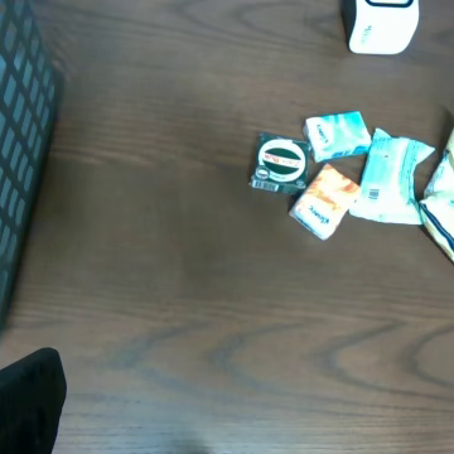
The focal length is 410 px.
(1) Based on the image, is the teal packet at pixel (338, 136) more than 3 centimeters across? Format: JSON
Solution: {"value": true}
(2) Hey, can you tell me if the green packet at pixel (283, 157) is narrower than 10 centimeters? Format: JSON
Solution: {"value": true}
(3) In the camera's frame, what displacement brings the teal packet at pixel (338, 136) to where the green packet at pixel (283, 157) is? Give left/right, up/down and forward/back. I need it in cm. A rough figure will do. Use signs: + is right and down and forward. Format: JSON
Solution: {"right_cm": -7, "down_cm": 3, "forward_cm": -1}
